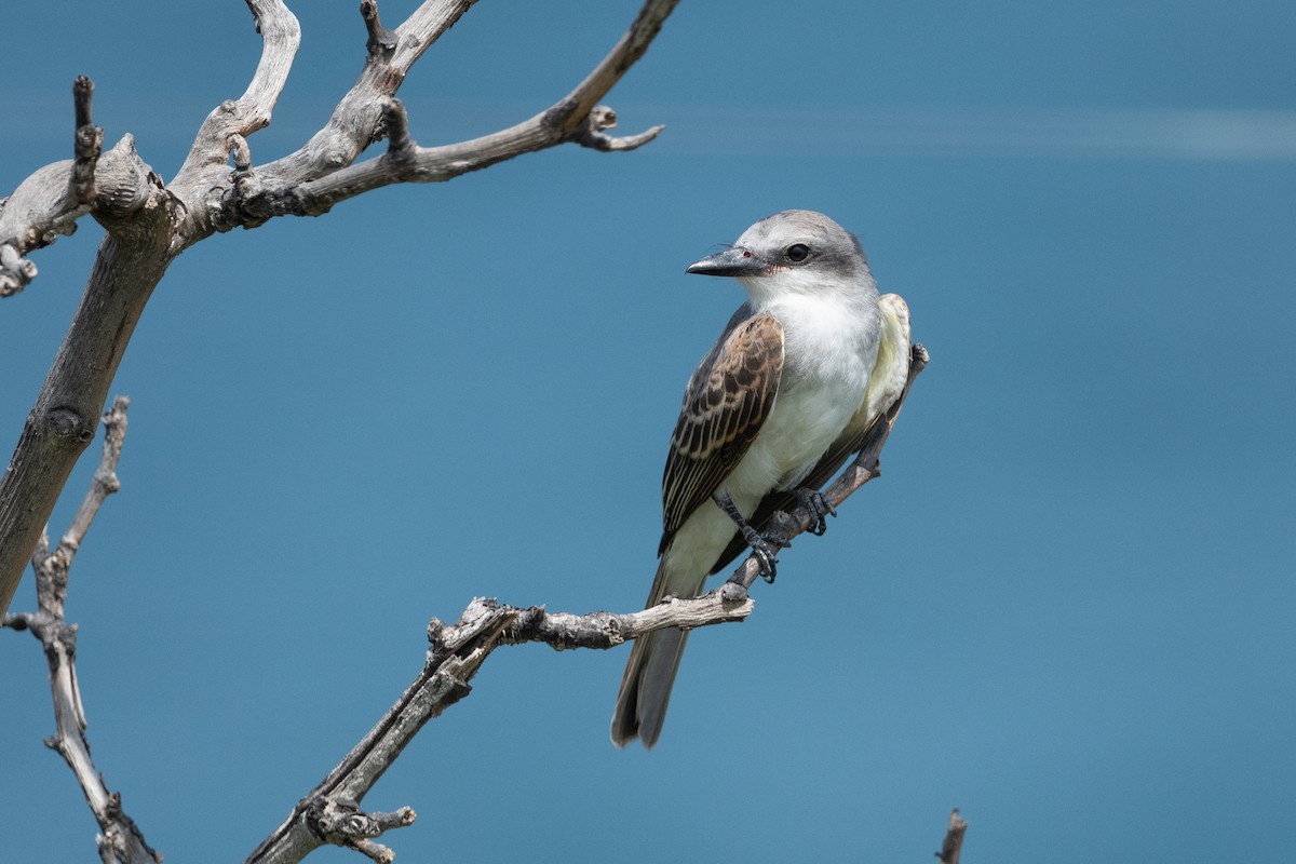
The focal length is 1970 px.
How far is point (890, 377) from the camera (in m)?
0.711
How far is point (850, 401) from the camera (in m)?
0.701
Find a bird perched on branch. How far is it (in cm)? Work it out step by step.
Pixel: (764, 420)
Opposite edges: (623, 742), (849, 233)
Apparent size = sqrt((849 - 623)^2 + (742 - 233)^2) = 557 px
True size: about 20.0 cm
Depth = focal length * true size / apparent size = 1970 * 20.0 / 557 = 70.7 cm
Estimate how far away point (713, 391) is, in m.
0.703
